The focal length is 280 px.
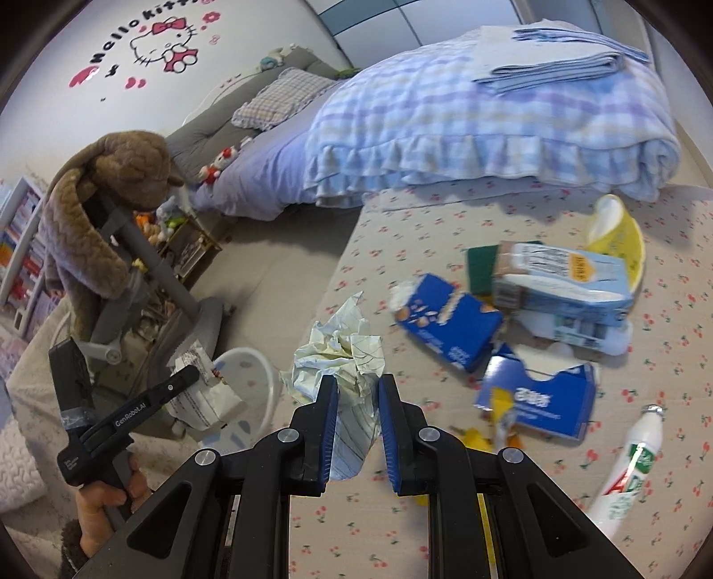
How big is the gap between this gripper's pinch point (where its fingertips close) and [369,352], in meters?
0.018

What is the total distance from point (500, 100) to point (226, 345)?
3.584ft

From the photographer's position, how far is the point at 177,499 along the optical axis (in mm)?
46

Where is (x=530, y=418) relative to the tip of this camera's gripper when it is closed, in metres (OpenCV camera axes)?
(0.128, 0.043, 0.037)

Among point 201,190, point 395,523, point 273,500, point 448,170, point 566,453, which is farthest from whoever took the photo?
point 201,190

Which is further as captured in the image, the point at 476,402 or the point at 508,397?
the point at 476,402

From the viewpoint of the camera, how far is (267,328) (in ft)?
2.985

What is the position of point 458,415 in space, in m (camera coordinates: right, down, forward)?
(0.086, 0.087, 0.215)

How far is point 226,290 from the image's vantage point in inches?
48.51

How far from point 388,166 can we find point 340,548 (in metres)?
0.487

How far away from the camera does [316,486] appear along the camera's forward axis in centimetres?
6.1

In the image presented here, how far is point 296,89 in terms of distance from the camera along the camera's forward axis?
1.296 m

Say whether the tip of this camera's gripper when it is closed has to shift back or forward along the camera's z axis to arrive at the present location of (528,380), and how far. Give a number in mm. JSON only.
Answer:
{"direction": "forward", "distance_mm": 53}

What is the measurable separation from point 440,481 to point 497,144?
1.126 feet

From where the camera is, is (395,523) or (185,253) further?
(185,253)

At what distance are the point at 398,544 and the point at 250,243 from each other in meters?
1.473

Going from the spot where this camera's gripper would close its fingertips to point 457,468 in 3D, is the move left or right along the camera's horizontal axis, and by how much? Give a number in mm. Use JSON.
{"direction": "right", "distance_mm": 24}

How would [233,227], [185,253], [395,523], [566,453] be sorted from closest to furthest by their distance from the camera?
1. [566,453]
2. [395,523]
3. [185,253]
4. [233,227]

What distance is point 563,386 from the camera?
0.538 ft

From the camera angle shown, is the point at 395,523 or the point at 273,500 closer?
the point at 273,500

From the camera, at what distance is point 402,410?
0.289ft

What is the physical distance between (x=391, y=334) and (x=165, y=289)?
0.971m

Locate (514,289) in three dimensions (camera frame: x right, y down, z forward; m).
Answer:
(0.116, -0.018, 0.182)

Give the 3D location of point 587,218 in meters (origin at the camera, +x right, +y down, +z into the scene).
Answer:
(0.279, -0.116, 0.234)

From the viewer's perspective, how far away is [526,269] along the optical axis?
176mm

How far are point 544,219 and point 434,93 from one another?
231mm

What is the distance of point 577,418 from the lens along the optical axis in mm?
146
